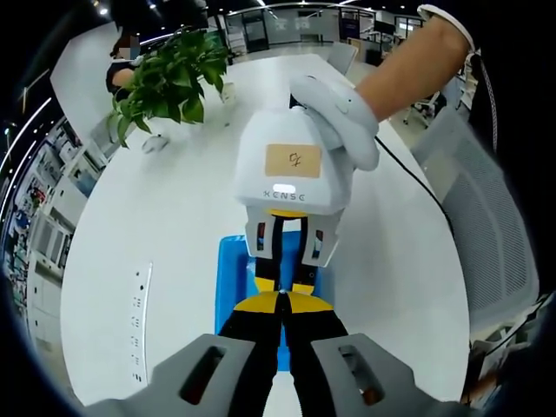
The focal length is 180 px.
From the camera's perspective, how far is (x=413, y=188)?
0.299 metres

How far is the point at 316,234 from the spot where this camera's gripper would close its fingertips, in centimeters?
6.1

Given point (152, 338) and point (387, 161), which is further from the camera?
point (387, 161)

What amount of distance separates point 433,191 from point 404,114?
2.337 meters

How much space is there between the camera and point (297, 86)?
0.078 metres

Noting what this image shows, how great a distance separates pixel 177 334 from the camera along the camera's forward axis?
0.203 meters

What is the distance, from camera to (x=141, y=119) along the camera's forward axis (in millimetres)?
348

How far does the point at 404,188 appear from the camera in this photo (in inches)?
11.94

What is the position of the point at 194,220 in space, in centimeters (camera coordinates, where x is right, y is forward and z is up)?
(-16.6, 32.0, -2.1)

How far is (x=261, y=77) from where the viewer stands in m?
0.770

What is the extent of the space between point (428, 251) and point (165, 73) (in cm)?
64.3

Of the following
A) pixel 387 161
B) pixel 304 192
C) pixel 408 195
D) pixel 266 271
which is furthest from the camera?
pixel 387 161

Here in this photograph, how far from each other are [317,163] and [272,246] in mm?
104

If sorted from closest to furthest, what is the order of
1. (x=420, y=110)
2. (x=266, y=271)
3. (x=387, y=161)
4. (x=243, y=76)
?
(x=266, y=271) → (x=387, y=161) → (x=243, y=76) → (x=420, y=110)

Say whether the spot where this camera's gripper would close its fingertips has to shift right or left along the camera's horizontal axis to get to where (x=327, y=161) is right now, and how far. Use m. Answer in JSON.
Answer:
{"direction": "right", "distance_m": 0.018}

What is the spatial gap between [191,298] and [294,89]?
29.5 cm

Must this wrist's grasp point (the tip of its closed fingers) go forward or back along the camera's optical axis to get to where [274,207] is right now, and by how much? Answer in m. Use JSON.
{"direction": "back", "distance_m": 0.027}

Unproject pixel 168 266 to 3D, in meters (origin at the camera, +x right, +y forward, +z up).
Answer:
(-0.201, 0.271, -0.102)

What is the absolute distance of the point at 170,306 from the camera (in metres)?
0.230

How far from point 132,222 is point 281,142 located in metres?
0.451

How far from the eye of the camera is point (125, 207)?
37.4cm

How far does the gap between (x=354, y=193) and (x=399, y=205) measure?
3.48 inches

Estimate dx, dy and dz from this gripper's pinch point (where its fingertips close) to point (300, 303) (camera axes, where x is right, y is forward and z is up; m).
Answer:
(0.006, -0.025, 0.007)

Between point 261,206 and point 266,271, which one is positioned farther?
point 266,271

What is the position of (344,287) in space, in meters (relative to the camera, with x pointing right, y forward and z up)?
(0.086, 0.227, -0.108)

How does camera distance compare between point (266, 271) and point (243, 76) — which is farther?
point (243, 76)

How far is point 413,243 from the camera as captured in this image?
0.792 ft
